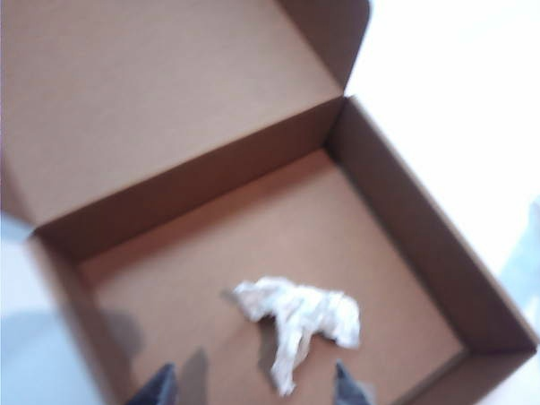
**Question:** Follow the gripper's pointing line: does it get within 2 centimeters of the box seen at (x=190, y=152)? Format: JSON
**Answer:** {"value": false}

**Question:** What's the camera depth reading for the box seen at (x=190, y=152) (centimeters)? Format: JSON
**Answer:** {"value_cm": 23}

